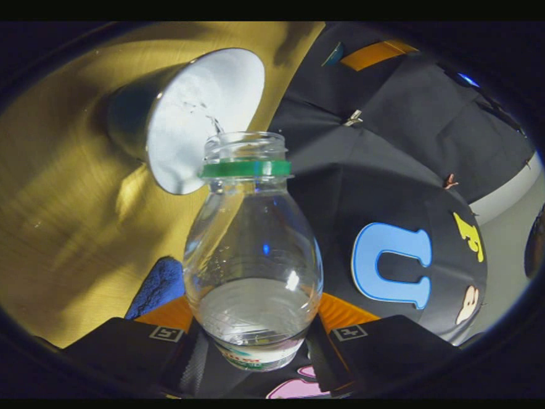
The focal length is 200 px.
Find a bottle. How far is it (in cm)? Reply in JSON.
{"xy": [253, 268], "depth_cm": 7.3}
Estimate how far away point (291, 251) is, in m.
0.08
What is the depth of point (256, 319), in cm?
7.4
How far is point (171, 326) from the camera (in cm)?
7.6
